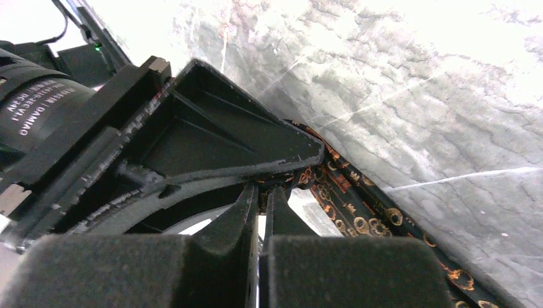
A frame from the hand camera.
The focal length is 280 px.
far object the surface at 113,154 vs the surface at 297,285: surface at 113,154
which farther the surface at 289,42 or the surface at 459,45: surface at 289,42
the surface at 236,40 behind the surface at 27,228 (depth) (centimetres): 9
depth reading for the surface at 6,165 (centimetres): 12
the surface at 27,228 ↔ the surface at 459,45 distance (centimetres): 15
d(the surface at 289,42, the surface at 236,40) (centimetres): 5
